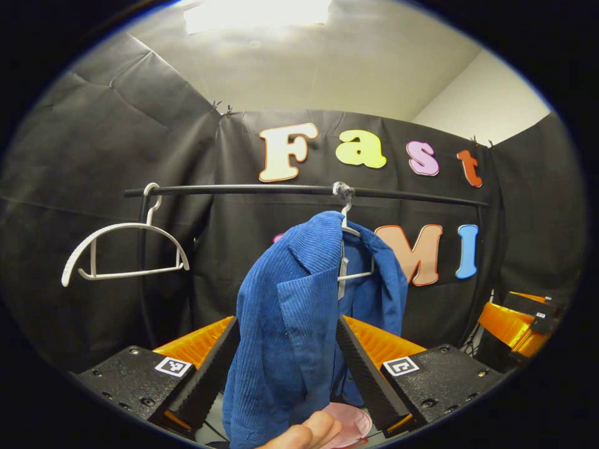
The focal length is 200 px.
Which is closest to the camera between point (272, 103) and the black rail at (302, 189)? black rail at (302, 189)
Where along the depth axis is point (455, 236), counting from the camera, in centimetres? 71.5
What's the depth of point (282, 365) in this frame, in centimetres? 16.7
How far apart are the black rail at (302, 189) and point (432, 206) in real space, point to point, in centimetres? 70.1
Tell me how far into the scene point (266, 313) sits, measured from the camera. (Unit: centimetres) 17.7
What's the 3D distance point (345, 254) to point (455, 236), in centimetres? 73.5
